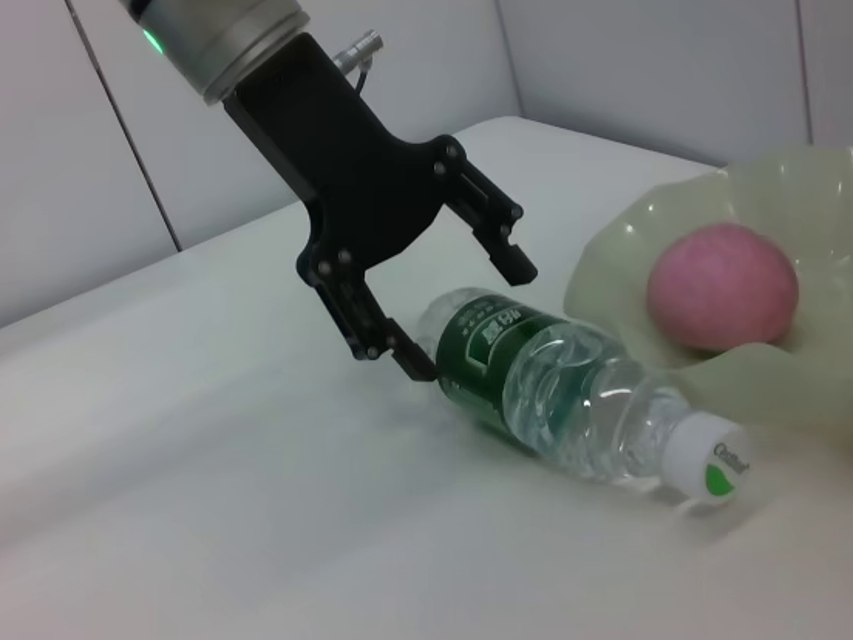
The bottle — how wide is it in reality?
0.059 m
What depth does the camera see the bottle at?
0.398 m
